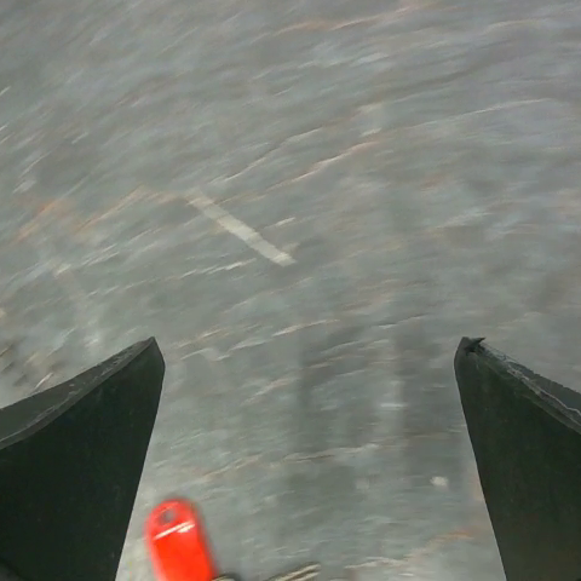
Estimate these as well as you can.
- lateral offset of the red key from the gripper fingers? No need to be exact.
- left by 6 cm
